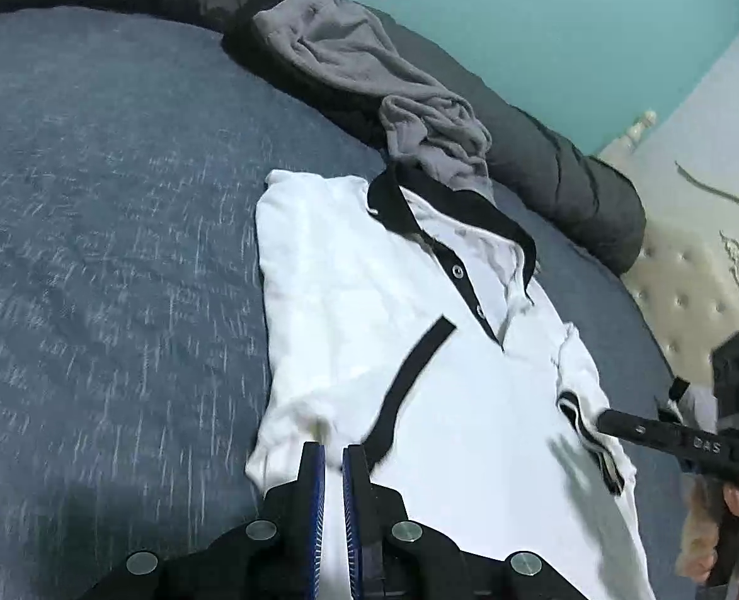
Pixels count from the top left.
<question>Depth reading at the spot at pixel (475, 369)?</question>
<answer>It's roughly 290 mm from the lens.</answer>
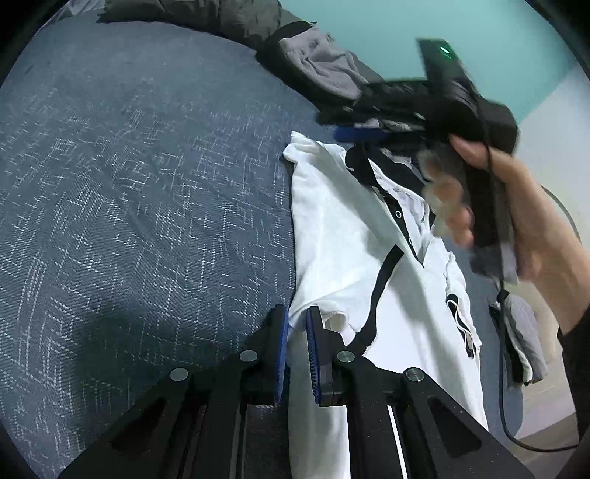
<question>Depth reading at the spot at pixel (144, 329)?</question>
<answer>It's roughly 80 mm from the lens.</answer>
